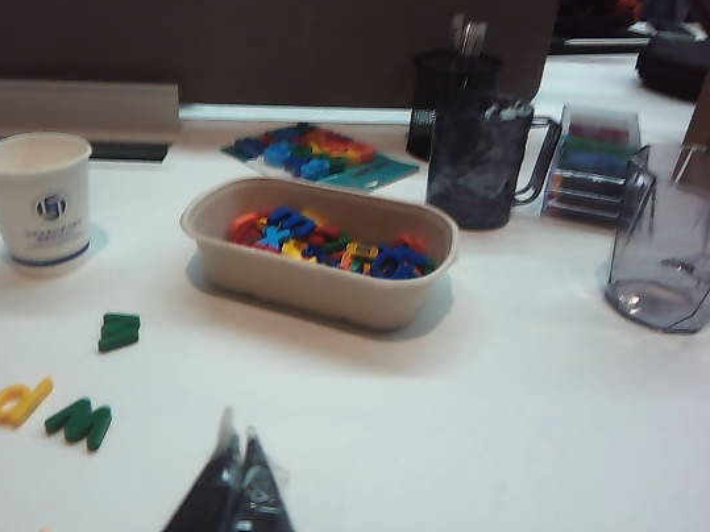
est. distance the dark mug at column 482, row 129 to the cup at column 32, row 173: 32.3 centimeters
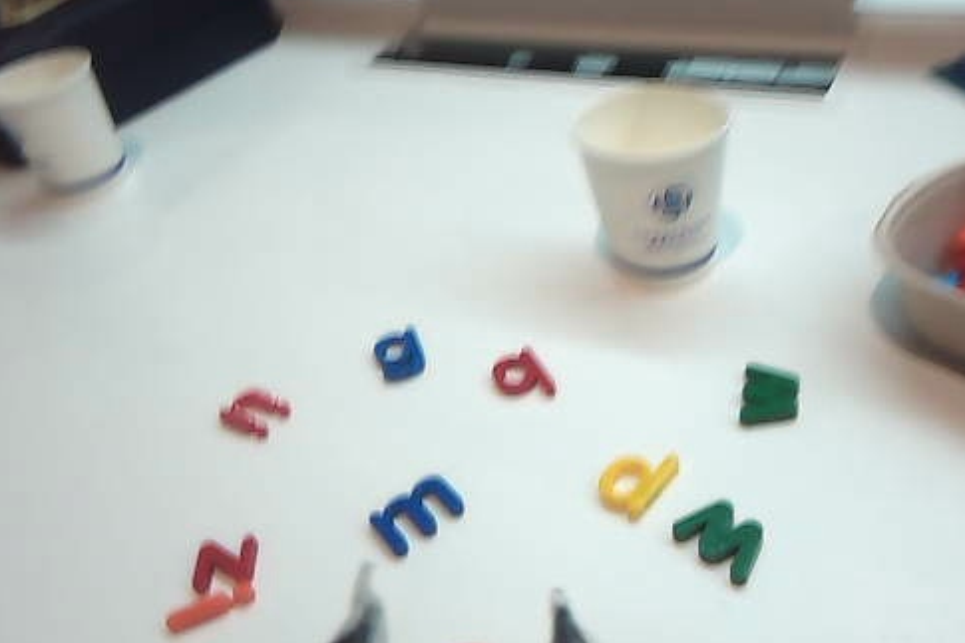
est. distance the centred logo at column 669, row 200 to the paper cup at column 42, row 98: 41.2 centimeters
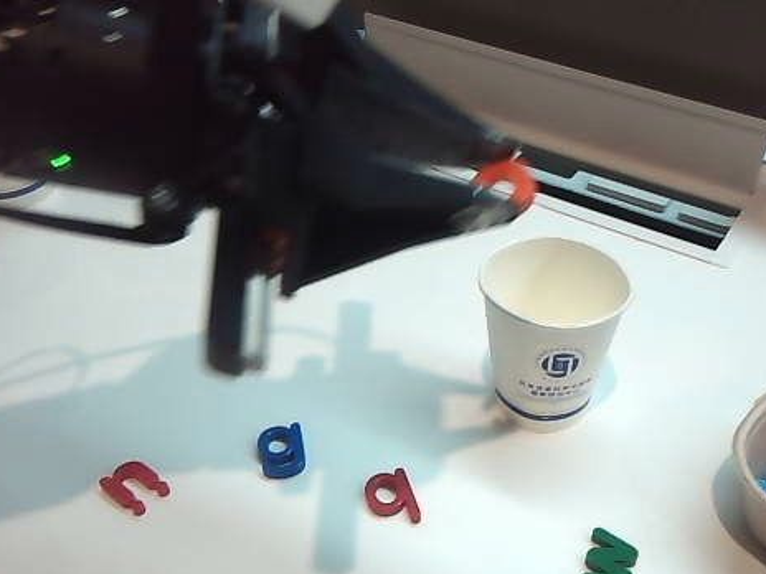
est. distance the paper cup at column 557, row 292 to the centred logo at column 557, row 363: 5.6 centimeters
